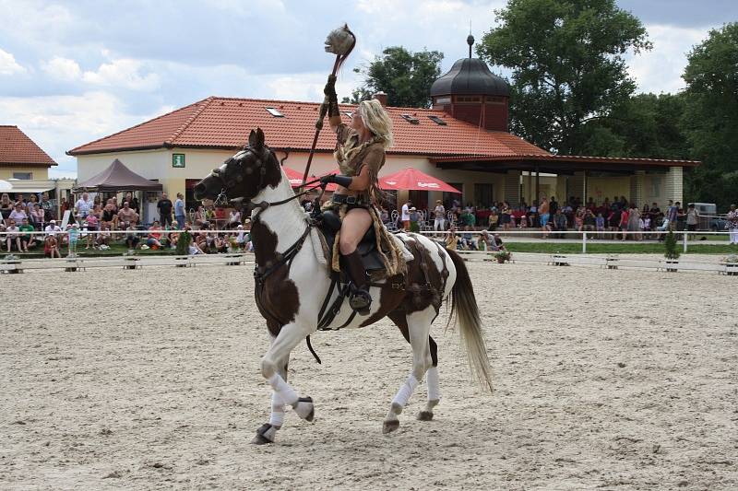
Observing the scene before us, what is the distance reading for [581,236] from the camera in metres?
33.6

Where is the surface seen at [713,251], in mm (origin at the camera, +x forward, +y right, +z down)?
(28812, 10885, 175)

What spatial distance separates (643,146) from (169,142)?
42.3 meters

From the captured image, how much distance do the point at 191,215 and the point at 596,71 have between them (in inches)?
1457

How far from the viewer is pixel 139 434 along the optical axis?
260 inches

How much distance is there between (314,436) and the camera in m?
6.67

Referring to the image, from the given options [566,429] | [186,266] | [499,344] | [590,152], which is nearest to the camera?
[566,429]

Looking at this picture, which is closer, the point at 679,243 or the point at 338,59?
the point at 338,59

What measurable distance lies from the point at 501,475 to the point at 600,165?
3404 centimetres

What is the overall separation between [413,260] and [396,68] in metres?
56.4

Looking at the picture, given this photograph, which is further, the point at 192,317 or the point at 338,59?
the point at 192,317

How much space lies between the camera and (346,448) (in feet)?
20.6

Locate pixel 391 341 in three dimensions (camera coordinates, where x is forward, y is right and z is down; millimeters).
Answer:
(11078, 275, 1165)

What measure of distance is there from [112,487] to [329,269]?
87.9 inches

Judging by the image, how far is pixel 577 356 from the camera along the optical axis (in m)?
9.81

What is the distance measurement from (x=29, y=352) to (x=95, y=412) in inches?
130

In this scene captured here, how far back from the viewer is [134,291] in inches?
665

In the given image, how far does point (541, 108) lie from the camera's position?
61.0 metres

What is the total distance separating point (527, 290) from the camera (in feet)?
55.9

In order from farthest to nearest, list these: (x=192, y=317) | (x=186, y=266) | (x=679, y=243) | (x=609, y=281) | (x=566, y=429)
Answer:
1. (x=679, y=243)
2. (x=186, y=266)
3. (x=609, y=281)
4. (x=192, y=317)
5. (x=566, y=429)

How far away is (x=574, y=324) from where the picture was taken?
12.4 m

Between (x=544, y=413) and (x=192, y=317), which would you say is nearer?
(x=544, y=413)

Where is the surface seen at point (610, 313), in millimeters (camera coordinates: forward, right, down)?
(13523, 3577, 1012)
